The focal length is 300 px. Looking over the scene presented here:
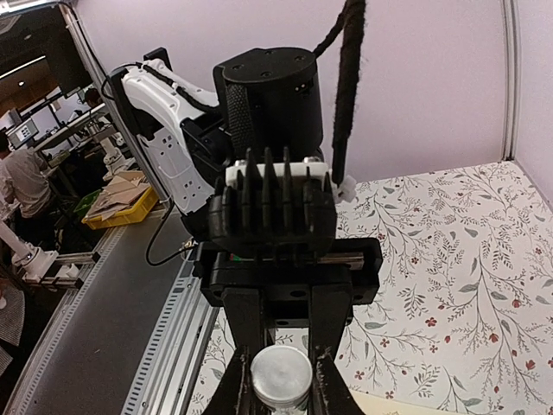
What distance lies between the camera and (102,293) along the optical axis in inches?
26.86

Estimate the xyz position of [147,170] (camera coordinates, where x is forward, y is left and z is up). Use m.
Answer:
(0.840, 0.398, 0.107)

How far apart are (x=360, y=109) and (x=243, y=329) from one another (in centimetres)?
62.7

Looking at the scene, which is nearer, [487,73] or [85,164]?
[487,73]

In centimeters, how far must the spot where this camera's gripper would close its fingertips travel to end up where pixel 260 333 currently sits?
3.7

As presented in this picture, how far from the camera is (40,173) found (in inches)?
87.78

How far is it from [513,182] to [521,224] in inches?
5.50

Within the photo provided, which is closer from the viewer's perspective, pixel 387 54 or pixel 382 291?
pixel 382 291

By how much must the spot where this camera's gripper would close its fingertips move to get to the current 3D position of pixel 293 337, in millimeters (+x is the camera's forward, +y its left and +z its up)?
(354, -25, -162)

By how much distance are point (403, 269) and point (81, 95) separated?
14.934 ft

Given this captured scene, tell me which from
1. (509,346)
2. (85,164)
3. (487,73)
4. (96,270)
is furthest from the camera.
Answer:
(85,164)

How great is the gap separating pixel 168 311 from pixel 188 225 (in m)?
0.191

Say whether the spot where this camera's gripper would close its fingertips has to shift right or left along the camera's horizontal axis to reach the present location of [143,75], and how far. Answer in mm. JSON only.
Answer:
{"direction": "left", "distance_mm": 171}

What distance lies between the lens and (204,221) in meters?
0.587

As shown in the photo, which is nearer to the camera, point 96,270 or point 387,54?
point 387,54

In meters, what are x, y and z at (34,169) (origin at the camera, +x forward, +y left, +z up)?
(2.136, 2.321, 0.342)

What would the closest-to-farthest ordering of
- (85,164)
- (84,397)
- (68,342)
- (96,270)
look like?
(84,397) → (68,342) → (96,270) → (85,164)

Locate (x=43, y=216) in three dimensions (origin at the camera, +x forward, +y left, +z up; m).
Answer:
(2.414, 2.446, -0.113)

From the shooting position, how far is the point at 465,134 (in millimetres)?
629

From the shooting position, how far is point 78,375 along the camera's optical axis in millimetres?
478

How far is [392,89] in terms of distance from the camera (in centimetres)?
60.2

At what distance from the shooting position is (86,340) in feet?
1.835

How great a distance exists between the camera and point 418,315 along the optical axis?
0.402 m

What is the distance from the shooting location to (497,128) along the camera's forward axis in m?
0.596

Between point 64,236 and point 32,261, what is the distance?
235.1 centimetres

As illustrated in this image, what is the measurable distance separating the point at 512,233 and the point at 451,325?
0.776ft

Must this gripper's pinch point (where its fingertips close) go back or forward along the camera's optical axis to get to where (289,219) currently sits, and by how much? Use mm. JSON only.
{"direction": "back", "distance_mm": 17}
